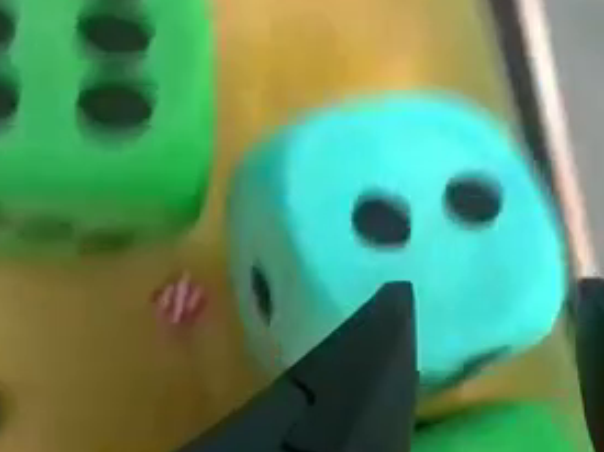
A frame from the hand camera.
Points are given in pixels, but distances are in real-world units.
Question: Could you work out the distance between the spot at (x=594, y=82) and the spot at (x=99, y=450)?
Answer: 1452 mm

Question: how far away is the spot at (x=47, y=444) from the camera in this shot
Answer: 238 mm

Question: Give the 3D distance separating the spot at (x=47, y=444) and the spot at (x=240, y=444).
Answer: 193 mm

